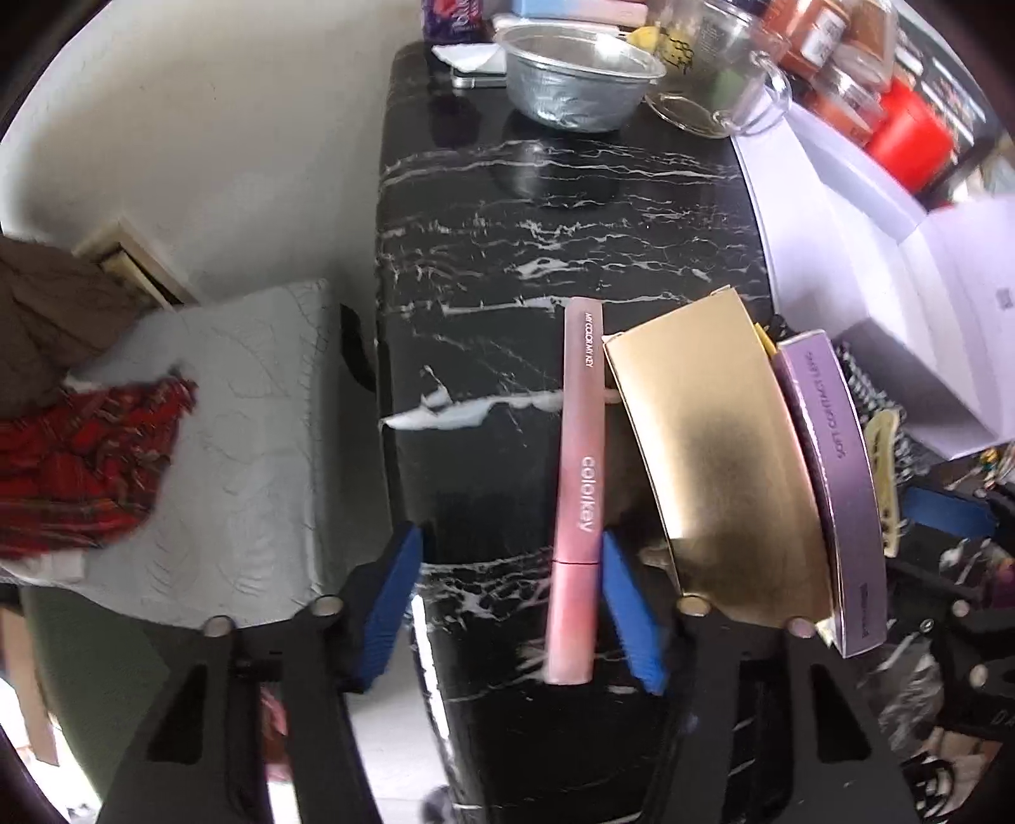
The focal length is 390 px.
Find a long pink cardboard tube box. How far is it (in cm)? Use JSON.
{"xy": [576, 495], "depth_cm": 12.1}
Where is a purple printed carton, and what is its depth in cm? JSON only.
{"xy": [831, 482], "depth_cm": 7.0}
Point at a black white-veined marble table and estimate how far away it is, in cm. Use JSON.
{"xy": [508, 222], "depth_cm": 15.7}
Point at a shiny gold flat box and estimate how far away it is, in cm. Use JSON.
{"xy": [717, 457], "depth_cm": 8.9}
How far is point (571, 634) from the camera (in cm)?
11.0
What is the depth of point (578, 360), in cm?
13.4
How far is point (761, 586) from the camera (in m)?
0.078
